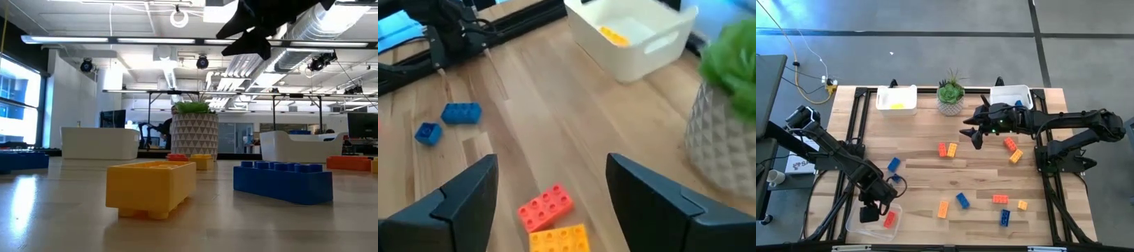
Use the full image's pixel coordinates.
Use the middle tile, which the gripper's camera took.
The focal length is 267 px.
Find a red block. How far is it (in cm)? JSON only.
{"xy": [545, 204], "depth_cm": 32.0}
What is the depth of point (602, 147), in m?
0.373
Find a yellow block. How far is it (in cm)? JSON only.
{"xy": [559, 241], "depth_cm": 29.0}
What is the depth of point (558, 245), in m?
0.289
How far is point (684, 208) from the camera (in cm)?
6.3
